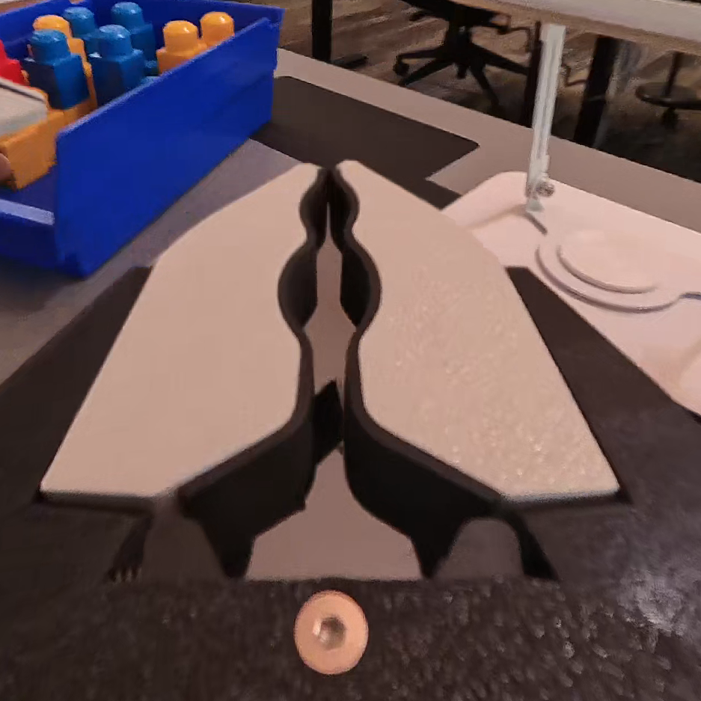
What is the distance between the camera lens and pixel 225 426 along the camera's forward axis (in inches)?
2.93

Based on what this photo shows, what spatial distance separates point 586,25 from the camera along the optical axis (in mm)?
285

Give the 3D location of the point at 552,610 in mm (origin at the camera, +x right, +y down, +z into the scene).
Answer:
(17, 20, 58)

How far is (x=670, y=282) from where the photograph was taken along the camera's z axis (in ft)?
1.195

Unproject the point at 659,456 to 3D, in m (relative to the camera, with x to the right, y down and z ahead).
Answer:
(0.034, 0.010, 0.073)

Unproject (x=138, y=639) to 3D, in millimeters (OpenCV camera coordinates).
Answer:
(-17, 22, 56)

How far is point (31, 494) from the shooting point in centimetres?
6.8

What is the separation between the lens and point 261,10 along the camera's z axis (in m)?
0.469

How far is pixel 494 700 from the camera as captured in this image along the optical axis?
0.177 feet

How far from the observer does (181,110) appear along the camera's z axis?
0.377 m

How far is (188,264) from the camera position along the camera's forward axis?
9.5cm

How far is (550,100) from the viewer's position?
36.5 centimetres
